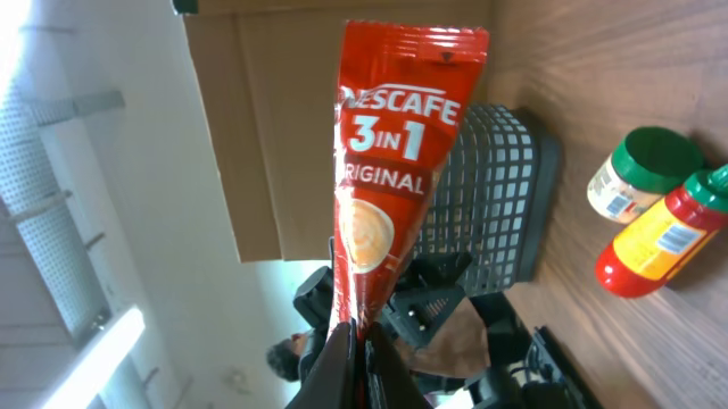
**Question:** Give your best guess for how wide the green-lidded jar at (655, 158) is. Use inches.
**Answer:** 2.4 in

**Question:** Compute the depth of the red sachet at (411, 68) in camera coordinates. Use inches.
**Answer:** 3.7 in

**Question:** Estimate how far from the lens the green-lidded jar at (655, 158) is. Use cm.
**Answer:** 33.4 cm

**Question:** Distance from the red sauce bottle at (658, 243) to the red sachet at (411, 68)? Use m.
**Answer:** 0.361 m

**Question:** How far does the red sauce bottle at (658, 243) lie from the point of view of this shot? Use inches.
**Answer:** 13.2 in

